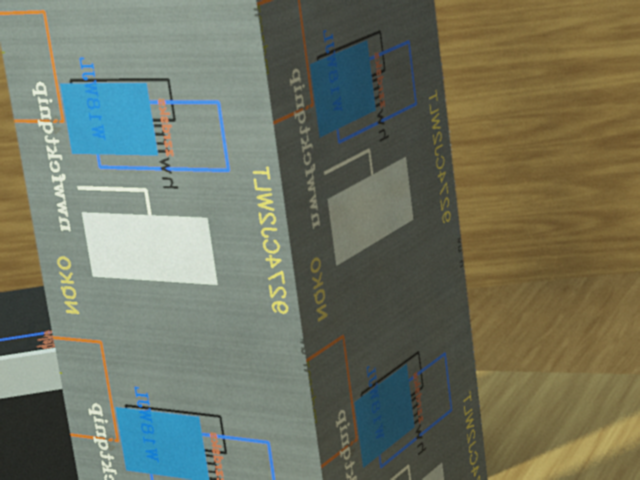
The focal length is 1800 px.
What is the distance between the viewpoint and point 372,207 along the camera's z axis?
409mm

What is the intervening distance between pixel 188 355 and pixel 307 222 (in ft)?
0.146

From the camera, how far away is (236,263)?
0.391m

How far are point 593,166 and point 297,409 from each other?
9.457ft

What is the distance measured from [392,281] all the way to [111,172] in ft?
0.230

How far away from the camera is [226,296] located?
0.395 metres

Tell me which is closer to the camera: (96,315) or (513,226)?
(96,315)

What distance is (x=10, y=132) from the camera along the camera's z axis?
130.19 inches

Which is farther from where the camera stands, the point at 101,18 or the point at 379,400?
the point at 379,400

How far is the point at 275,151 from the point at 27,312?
19.2 centimetres

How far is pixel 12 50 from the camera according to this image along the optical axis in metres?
0.406

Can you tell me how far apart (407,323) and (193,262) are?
0.191 feet

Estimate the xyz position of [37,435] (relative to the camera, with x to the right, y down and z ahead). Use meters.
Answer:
(-0.081, 0.056, 0.515)

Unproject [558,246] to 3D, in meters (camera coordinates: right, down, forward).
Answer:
(0.435, 0.012, 3.277)

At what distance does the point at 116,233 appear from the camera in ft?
1.333

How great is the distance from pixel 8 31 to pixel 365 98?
82mm

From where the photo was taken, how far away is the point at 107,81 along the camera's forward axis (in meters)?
0.394

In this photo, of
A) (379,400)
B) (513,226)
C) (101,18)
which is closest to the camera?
(101,18)

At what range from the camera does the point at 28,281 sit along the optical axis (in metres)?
3.388

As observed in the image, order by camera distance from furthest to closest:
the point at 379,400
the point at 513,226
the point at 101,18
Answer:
the point at 513,226, the point at 379,400, the point at 101,18

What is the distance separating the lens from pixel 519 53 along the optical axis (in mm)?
3182

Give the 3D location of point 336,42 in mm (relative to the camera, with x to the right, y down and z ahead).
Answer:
(4, -43, 394)
